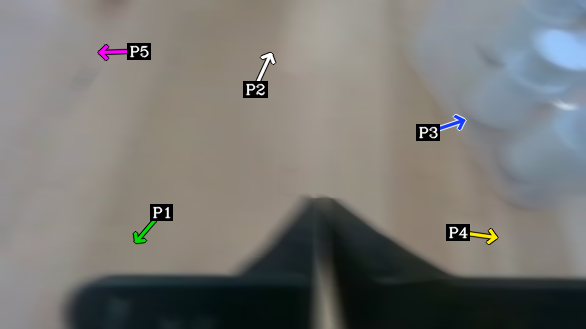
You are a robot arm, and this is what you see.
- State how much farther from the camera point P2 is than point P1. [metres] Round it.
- About 0.08 meters.
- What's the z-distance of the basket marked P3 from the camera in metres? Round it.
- About 0.27 meters.
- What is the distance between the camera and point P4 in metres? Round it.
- About 0.23 meters.
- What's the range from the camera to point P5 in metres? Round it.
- About 0.25 meters.
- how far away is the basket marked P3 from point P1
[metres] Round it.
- About 0.27 meters.
